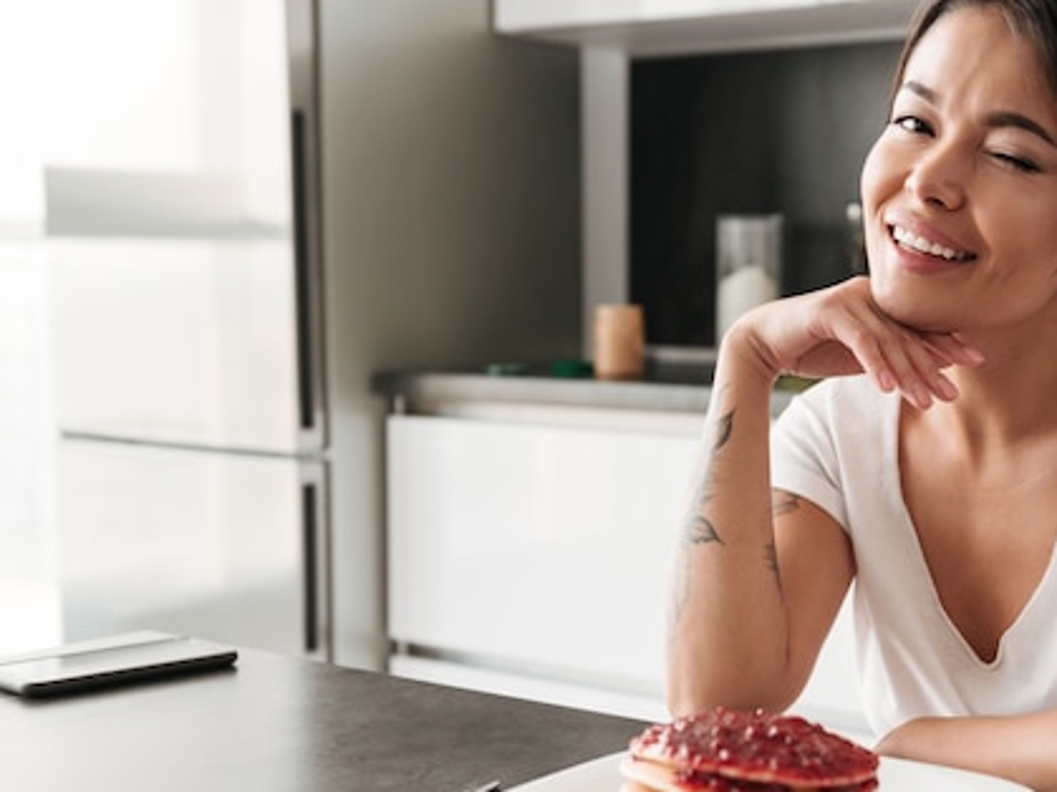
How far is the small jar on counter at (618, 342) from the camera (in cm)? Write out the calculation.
Edges: (618, 303), (618, 379)
True span ~ 14.0 cm
Span in pixels = 379 - 303 = 76 px
Focal length ~ 1750 px
Distance from the camera = focal length * true span / span in pixels = 1750 * 14.0 / 76 = 322.4 cm
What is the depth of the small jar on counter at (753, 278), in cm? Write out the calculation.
Edges: (721, 216), (719, 343)
True span ~ 23.5 cm
Span in pixels = sqrt((721 - 719)**2 + (343 - 216)**2) = 127 px
Distance from the camera = focal length * true span / span in pixels = 1750 * 23.5 / 127 = 323.8 cm
